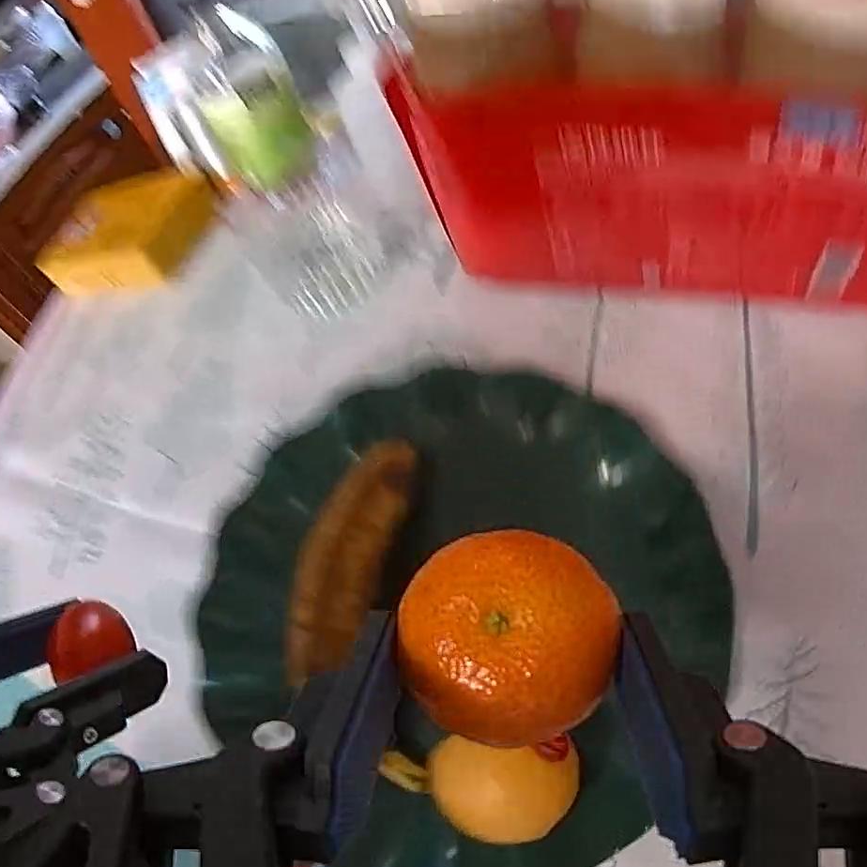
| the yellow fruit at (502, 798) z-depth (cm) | 17.0 |
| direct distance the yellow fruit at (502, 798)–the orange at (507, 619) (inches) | 4.2 |
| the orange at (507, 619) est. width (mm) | 43 |
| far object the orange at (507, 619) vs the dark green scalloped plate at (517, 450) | dark green scalloped plate |
